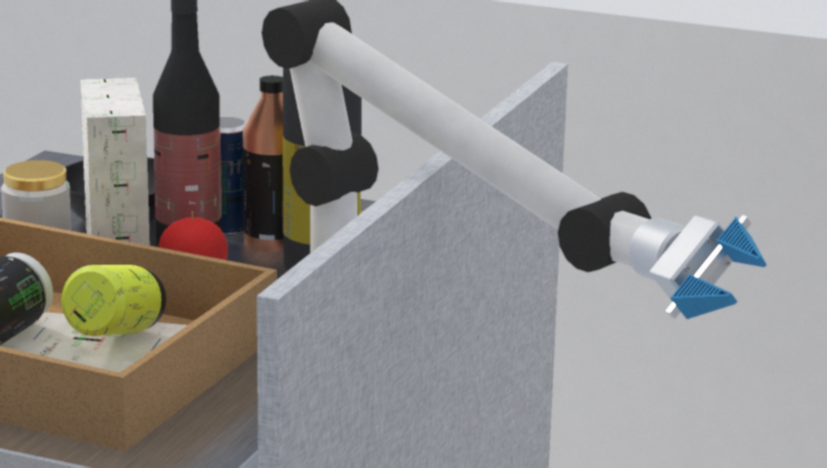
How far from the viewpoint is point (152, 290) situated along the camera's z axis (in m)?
2.084

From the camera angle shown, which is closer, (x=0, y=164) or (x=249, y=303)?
(x=249, y=303)

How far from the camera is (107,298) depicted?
2022 mm

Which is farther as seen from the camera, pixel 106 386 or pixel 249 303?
pixel 249 303

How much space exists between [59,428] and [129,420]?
0.244 feet

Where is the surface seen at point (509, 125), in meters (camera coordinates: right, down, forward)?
(0.105, -0.119, 2.238)

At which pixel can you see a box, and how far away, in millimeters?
(115, 160), 2200 millimeters

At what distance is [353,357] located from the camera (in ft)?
6.234

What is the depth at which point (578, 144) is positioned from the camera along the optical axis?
5.536 metres

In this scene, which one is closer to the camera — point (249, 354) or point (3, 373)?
point (3, 373)

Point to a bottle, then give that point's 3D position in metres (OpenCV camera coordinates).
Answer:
(264, 170), at (-0.171, -0.073, 2.348)

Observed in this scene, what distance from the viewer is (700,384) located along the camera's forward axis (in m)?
4.099

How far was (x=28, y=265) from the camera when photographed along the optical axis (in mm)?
2095

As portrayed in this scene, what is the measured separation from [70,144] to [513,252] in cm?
330.6

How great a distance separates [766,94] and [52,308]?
13.464 ft

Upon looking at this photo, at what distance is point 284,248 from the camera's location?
2.332m

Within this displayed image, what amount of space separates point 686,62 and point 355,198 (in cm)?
433.6

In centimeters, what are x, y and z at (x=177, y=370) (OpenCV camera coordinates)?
(-22.7, 13.0, 196.4)

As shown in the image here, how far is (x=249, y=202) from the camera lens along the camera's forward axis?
7.788 ft
